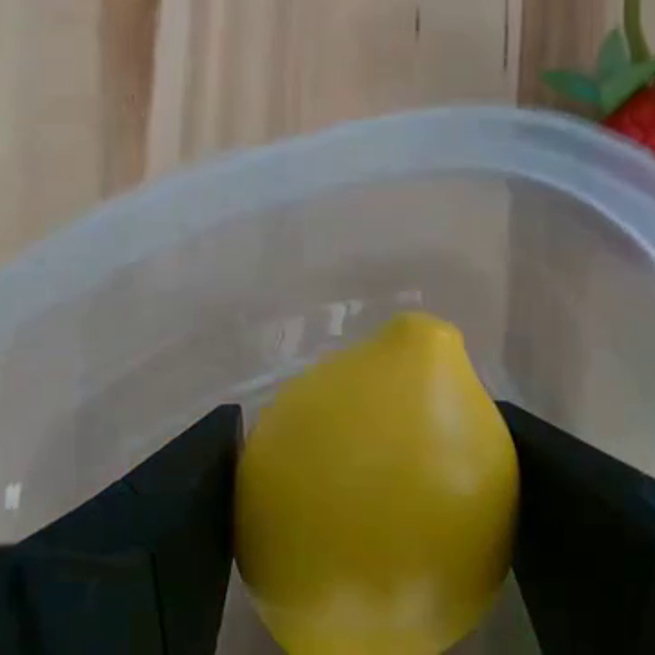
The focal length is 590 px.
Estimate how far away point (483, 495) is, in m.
0.078
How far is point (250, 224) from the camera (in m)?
0.137
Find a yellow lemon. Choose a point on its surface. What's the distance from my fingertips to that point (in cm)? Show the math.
Where the fingertips would meet: at (371, 430), depth ≈ 10.9 cm
Yellow lemon: at (379, 479), depth ≈ 7.6 cm
Forward = object depth - fingertip depth = 7.6 - 10.9 = -3.3 cm
Right of the fingertips ≈ -0.2 cm
Down from the fingertips ≈ 0.1 cm
Total distance = sqrt(forward^2 + right^2 + down^2) = sqrt((-3.3)^2 + (-0.2)^2 + 0.1^2) = 3.3 cm
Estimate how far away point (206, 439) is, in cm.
8.9
